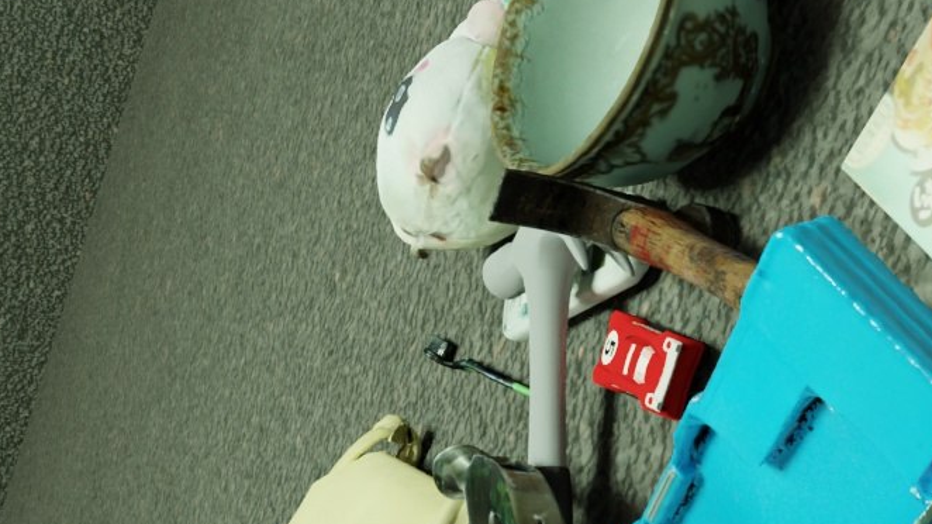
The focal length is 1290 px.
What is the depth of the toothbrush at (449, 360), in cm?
78.4
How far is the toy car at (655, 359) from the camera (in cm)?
62.1
